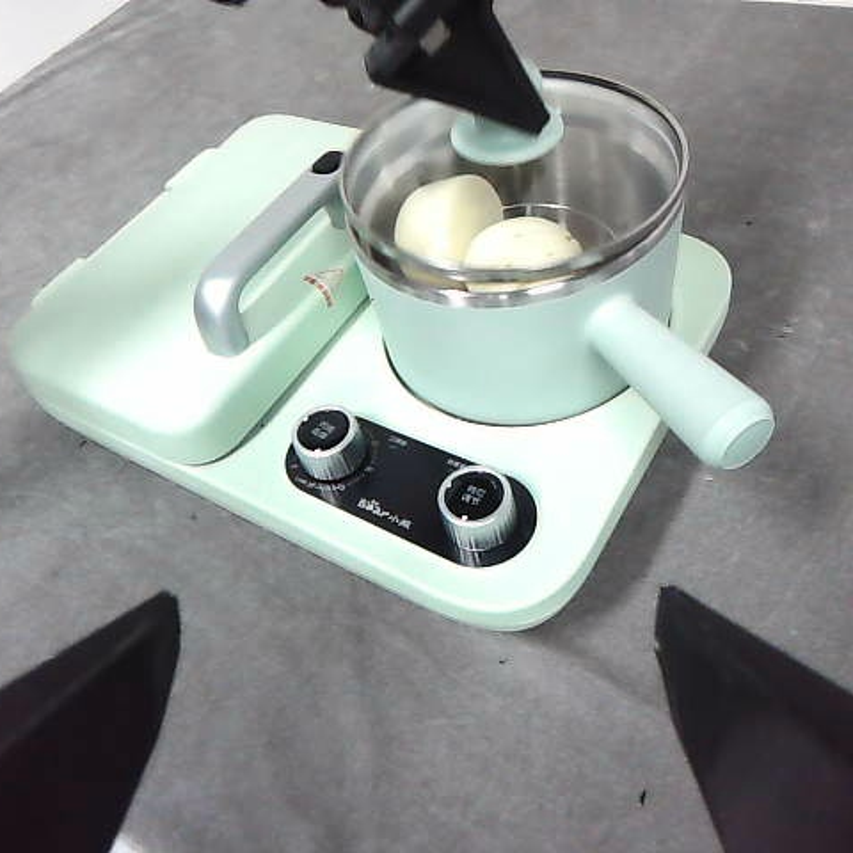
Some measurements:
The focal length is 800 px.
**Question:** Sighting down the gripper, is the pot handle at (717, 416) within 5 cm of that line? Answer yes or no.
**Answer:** No

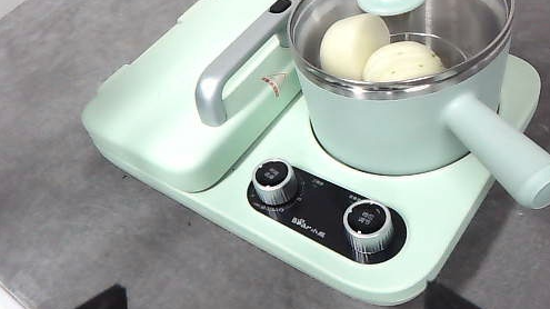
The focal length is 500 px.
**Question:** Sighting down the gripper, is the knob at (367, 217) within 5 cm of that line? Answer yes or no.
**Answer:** No

